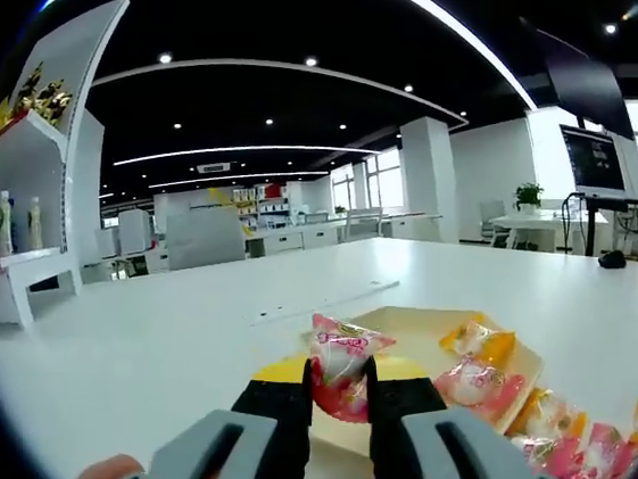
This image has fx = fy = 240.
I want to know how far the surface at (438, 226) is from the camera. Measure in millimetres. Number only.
3533

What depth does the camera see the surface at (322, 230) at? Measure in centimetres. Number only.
254.4

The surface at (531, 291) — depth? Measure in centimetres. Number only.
27.9

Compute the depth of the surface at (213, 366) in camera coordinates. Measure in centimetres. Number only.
22.4

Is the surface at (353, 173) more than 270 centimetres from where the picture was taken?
yes

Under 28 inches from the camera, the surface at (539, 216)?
no

